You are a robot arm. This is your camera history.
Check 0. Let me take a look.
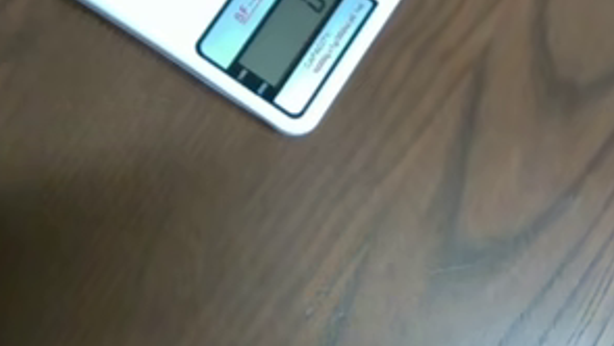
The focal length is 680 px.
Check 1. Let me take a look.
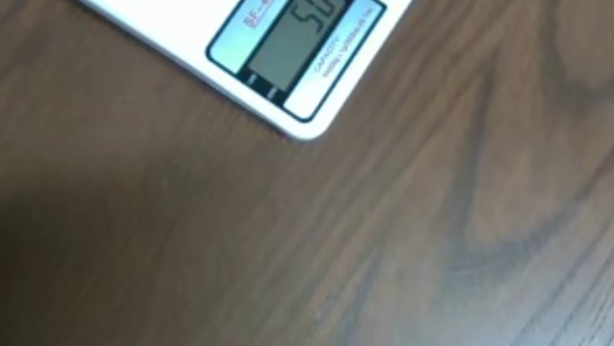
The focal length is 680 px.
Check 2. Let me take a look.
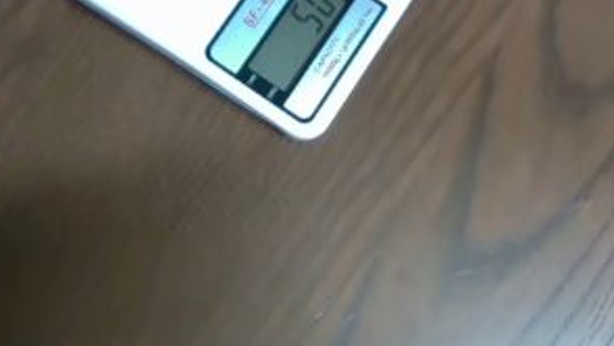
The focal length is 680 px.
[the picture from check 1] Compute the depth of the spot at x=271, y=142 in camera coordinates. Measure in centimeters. Roughly 31.1 centimeters
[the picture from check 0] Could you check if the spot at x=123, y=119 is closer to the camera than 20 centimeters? No
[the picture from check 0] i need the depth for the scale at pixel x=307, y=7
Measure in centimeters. Roughly 30.5 centimeters
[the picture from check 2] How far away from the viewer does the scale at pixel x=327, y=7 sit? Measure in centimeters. Roughly 30.8 centimeters
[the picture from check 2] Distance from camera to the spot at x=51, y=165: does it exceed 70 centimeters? No
